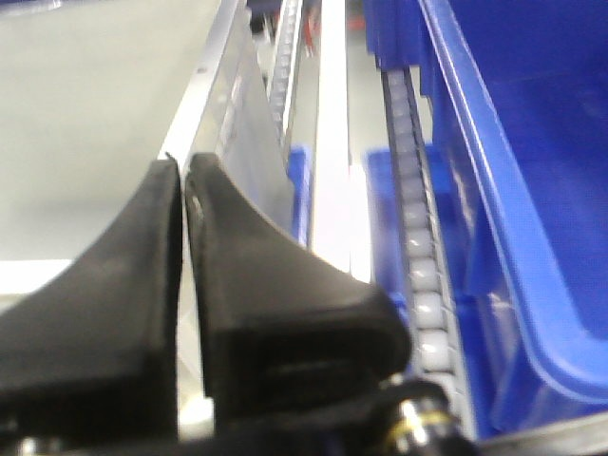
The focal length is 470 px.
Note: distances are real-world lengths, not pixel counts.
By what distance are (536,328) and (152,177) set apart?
15.1 cm

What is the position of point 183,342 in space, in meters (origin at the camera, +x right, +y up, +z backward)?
(-0.056, -0.062, -0.223)

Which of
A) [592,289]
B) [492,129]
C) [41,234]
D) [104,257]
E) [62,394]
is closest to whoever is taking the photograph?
[62,394]

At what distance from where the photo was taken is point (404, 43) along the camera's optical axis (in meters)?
0.61

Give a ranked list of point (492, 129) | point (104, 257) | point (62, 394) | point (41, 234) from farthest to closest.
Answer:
point (41, 234)
point (492, 129)
point (104, 257)
point (62, 394)

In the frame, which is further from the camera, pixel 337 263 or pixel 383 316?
pixel 337 263

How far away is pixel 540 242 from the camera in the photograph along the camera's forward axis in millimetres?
204

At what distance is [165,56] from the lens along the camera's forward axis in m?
0.40

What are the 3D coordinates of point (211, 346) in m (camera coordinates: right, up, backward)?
(-0.011, -0.017, -0.059)

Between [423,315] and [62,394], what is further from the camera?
[423,315]

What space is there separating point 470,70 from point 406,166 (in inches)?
8.74

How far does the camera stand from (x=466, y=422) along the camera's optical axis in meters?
0.32

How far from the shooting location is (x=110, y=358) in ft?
0.17

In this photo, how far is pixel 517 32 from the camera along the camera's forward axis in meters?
0.54

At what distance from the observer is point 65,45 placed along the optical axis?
1.315 feet

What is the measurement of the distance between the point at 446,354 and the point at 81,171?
415 millimetres

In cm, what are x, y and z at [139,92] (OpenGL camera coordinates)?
(-15.2, 11.1, -43.8)

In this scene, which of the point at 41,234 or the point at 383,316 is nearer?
the point at 383,316

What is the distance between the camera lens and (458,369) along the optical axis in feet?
1.15

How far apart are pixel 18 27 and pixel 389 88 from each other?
0.42m

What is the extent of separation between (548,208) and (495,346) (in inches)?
7.93

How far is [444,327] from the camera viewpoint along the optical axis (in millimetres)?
379

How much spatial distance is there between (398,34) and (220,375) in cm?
61.1
